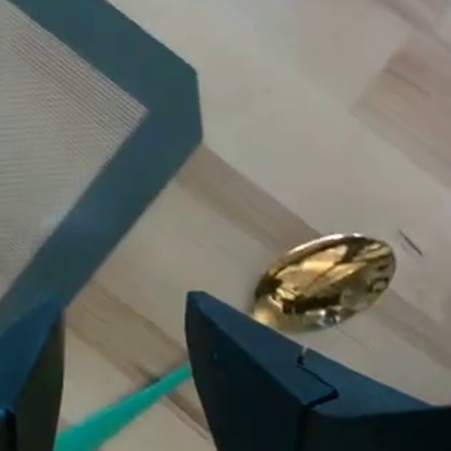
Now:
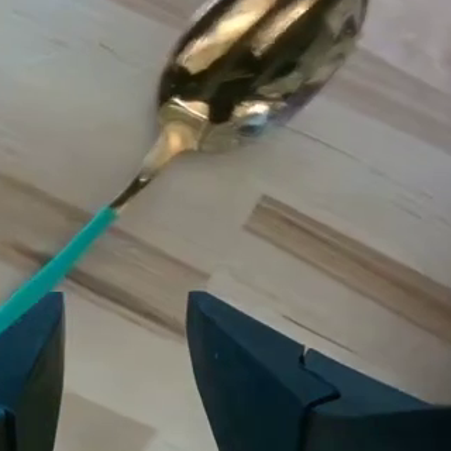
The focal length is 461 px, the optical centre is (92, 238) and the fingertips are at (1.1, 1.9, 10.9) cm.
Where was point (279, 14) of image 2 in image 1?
[342, 261]
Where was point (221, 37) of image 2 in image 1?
[305, 269]
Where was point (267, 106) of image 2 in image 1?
[325, 312]
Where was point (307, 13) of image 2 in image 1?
[359, 268]
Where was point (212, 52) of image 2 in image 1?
[298, 275]
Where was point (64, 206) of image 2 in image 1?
[177, 345]
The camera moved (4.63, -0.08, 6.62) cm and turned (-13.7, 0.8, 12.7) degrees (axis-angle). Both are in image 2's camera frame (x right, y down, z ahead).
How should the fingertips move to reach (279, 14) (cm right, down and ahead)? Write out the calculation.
Match in image 1: (342, 261)
Lens distortion: small
Corrected for the turn = (342, 261) rotated by (13.7, -0.8, -12.7) degrees = (328, 94)
Parallax in y = 94 − 14 = 80 px
Pixels from centre = 94 − 238 = -144 px
Depth = (focal length × move down − pixels from centre × move ahead) ÷ parallax = (461 × (-0.08) − (-144) × 6.62) ÷ 80 = (-36.88 − (-953.28)) ÷ 80 = 916.4 ÷ 80 = 11.5 cm
Right of the camera = (x − centre x) × depth ÷ focal length = (279 − 92) × 11.5 ÷ 461 = 4.7 cm
Down from the camera = (y − centre y) × depth ÷ focal length = (14 − 238) × 11.5 ÷ 461 = -5.6 cm
Offset = (right, down, depth) − fingertips = (4.7, -5.6, 11.5) − (1.1, 1.9, 10.9) = (3.6, -7.5, 0.6) cm
Would the fingertips close on that exact spot? no
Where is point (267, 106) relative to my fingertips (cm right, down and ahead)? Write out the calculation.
Match in image 1: (325, 312)
Lens distortion: small
Corrected for the turn = (325, 312) rotated by (13.7, -0.8, -12.7) degrees = (316, 150)
Parallax in x = 316 − 267 = 49 px
Pixels from centre = 316 − 92 = 224 px
Depth = (focal length × move right − pixels from centre × move ahead) ÷ parallax = (461 × 4.63 − 224 × 6.62) ÷ 49 = (2134.43 − 1482.88) ÷ 49 = 651.55 ÷ 49 = 13.3 cm
Right of the camera = (x − centre x) × depth ÷ focal length = (267 − 92) × 13.3 ÷ 461 = 5.0 cm
Down from the camera = (y − centre y) × depth ÷ focal length = (106 − 238) × 13.3 ÷ 461 = -3.8 cm
Offset = (right, down, depth) − fingertips = (5.0, -3.8, 13.3) − (1.1, 1.9, 10.9) = (3.9, -5.7, 2.4) cm
Would the fingertips close on that exact spot? no
